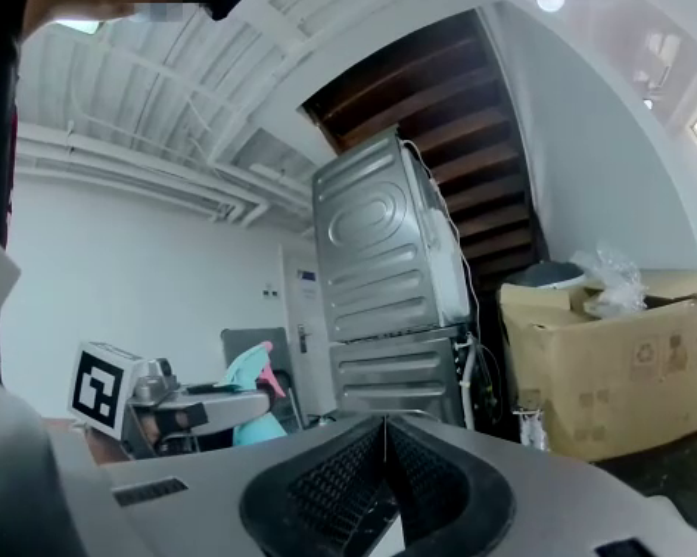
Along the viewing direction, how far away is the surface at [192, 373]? 1606mm
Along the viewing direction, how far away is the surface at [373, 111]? 1396mm
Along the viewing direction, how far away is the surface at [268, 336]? 2003mm
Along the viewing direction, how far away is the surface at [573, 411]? 208mm
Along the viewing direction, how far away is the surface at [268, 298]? 2347mm
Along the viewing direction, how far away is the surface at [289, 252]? 2694mm
